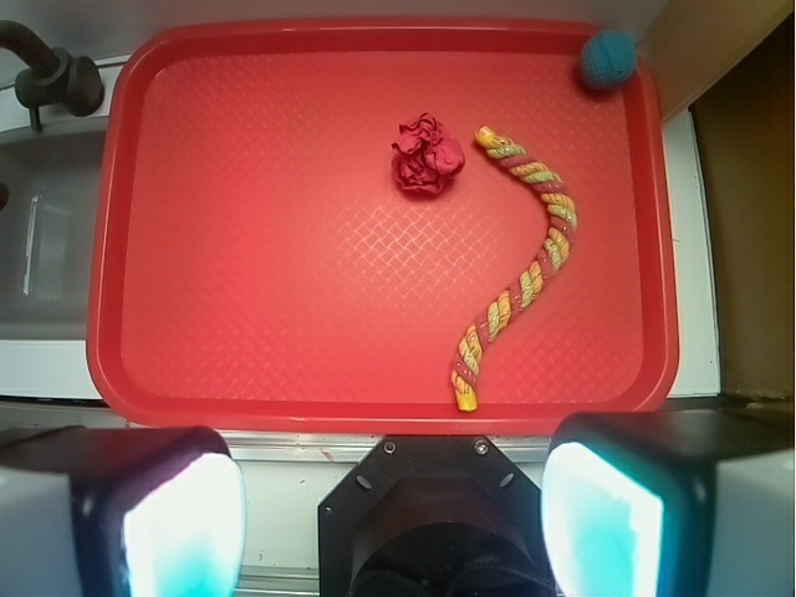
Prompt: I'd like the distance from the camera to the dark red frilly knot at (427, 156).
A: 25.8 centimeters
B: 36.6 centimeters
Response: A

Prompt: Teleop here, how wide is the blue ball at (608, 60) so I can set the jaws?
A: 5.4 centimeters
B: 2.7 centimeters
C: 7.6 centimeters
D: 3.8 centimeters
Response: D

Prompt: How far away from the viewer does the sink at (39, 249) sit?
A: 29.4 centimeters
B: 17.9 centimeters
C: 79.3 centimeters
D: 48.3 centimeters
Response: A

